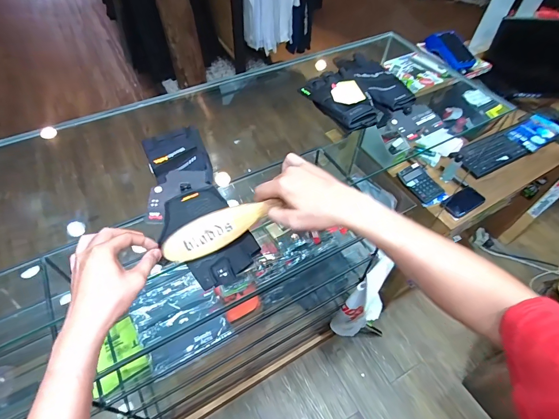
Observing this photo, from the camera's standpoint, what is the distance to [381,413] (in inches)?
53.66

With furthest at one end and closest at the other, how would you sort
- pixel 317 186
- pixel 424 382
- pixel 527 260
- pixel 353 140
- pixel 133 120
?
pixel 133 120
pixel 527 260
pixel 424 382
pixel 353 140
pixel 317 186

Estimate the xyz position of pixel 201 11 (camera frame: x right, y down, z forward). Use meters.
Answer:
(-0.533, -1.354, 2.228)

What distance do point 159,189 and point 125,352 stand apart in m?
0.816

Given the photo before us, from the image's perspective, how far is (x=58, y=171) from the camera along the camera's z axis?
6.964ft

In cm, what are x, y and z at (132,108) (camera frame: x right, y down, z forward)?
(-31.3, -21.7, 69.7)

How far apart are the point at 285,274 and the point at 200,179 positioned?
2.265 feet

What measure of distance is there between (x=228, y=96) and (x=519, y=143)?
1594mm

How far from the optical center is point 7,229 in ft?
6.066

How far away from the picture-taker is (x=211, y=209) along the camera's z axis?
0.503m

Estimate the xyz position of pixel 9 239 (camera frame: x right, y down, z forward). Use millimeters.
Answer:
(-1523, 171, 1842)

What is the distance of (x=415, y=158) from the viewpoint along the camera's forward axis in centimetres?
115.3

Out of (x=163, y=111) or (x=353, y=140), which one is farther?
(x=163, y=111)

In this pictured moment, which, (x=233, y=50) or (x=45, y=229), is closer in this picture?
(x=45, y=229)

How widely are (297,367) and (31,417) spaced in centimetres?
130.6

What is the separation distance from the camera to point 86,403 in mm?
318

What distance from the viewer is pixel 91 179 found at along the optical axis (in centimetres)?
205.3

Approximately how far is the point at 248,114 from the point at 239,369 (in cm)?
173.9

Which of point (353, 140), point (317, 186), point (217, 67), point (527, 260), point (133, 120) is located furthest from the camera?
point (217, 67)

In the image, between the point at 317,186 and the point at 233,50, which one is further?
the point at 233,50

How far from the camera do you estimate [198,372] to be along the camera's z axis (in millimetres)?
1330

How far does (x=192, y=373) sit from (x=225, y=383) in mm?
152

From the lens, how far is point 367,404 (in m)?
1.382
